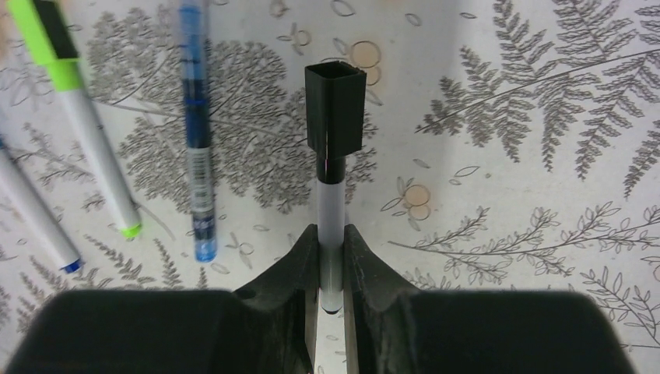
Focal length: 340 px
Does `assert z(the green cap seen at (42, 38)) <= z(the black cap seen at (335, 81))` pass, with z the distance along the camera's optical axis?
1. yes
2. no
-> 2
With a depth crop keeping only points closer than some threshold, which of the green cap seen at (42, 38) or the black cap seen at (335, 81) could be kept while the other is removed?
1. the green cap
2. the black cap
-> 2
